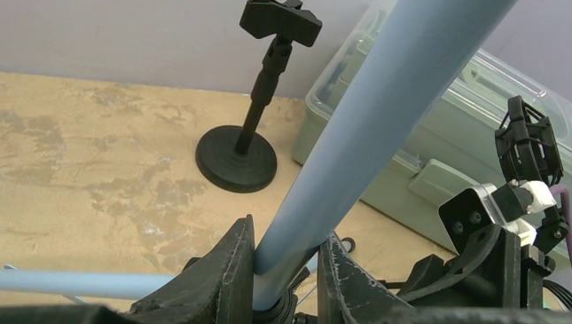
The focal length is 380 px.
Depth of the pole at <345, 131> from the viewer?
~89 millimeters
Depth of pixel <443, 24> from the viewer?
~68 millimeters
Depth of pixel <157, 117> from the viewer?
~529 millimeters
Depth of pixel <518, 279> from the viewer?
~191 millimeters
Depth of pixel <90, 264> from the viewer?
~375 millimeters
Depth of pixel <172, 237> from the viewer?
~421 millimeters
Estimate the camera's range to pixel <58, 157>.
~440 millimeters
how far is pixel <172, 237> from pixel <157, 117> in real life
~185 millimeters
